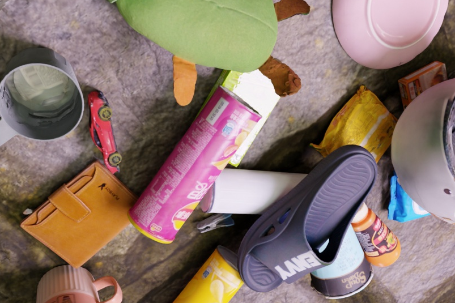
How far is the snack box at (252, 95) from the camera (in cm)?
72.1
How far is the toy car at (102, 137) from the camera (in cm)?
65.5
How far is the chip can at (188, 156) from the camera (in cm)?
68.0
